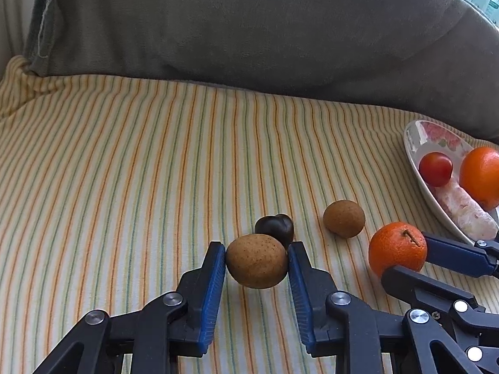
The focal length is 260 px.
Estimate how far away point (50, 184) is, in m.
0.14
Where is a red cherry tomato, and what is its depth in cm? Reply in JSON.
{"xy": [436, 166], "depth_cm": 18.8}
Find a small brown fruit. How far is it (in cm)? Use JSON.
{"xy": [255, 259], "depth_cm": 11.2}
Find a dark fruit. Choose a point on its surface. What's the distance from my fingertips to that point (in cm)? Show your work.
Where the fingertips would meet: pixel (256, 249), depth ≈ 13.1 cm
Dark fruit: pixel (279, 226), depth ≈ 14.6 cm
Ahead = object depth − fingertip depth = 14.6 − 13.1 = 1.5 cm
Right of the fingertips ≈ 1.3 cm
Down from the fingertips ≈ -1.0 cm
Distance = √(ahead² + right² + down²) = √(1.5² + 1.3² + (-1.0)²) = 2.2 cm
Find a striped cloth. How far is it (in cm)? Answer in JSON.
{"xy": [94, 188], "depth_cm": 15.0}
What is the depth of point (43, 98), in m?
0.18
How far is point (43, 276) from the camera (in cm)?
10.4
